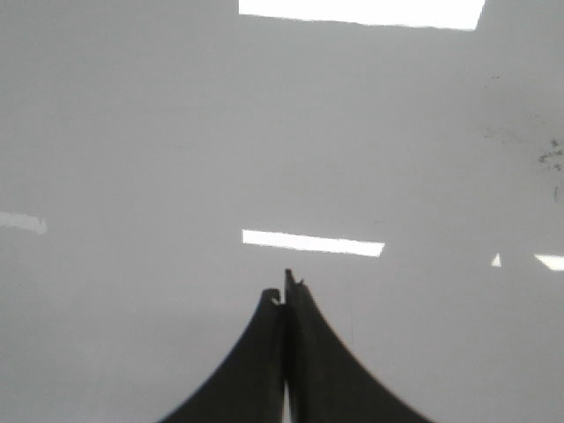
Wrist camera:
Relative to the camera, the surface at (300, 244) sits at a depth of 14.9 inches.
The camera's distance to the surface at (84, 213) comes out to 14.9 inches.
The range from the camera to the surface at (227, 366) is 3.0 inches.
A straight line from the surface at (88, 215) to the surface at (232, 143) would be 5.5 inches long.
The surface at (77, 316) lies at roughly 14.3 inches from the camera.
